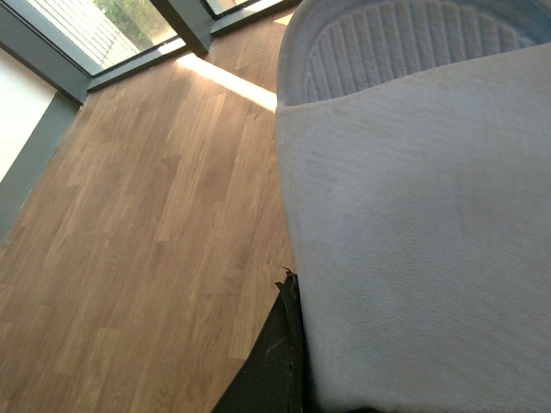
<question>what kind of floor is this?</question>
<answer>It's a brown wood-plank style floor.</answer>
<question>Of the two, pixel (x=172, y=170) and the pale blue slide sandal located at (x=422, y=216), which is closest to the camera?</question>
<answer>The pale blue slide sandal located at (x=422, y=216)</answer>
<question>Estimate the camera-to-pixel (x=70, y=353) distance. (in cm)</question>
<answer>About 92.5 cm</answer>
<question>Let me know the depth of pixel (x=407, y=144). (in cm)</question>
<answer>About 7.4 cm</answer>
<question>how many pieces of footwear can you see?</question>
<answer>There is one.</answer>
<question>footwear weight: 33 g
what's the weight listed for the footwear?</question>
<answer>33 g</answer>
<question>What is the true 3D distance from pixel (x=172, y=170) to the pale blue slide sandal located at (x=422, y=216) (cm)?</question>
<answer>About 104.9 cm</answer>
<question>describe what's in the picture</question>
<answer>A pale grey-blue slide-style shoe is close to the camera above a brown wood-look floor, with dark-framed windows behind and a dark gripper tip at the bottom.</answer>
